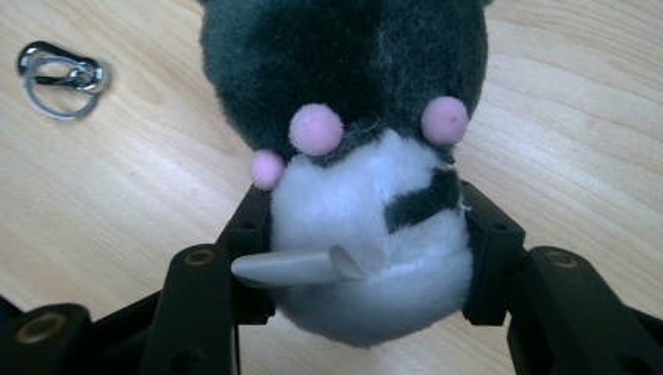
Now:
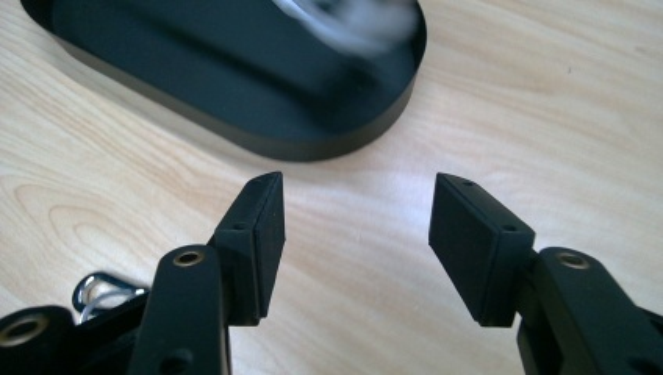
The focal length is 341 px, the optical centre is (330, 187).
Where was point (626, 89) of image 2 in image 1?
out of view
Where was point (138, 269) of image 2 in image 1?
[82, 43]
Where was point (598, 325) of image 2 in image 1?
on the gripper
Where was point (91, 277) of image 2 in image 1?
[33, 47]
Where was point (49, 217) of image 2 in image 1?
out of view
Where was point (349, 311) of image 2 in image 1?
hidden
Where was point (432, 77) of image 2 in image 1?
out of view
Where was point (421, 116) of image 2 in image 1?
out of view
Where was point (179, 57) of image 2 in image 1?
out of view
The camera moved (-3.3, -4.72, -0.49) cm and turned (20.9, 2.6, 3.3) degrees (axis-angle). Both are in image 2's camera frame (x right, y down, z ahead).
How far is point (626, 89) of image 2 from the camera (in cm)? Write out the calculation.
In image 1: out of view, so can't triangulate
Depth by eye ≈ 22.3 cm
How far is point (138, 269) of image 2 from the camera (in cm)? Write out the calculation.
In image 1: (82, 43)
Lens distortion: small
With the camera's turn undone = (82, 43) rotated by (-20.9, -2.6, -3.3) degrees = (73, 187)
Shift in y = 187 − 269 = -82 px
Pixels from centre = 187 − 187 = 0 px
Depth = (focal length × move down − pixels from centre × move ahead) ÷ shift = (341 × (-4.72) − 0 × (-0.49)) ÷ (-82) = (-1609.52 − 0) ÷ (-82) = -1609.52 ÷ (-82) = 19.6 cm
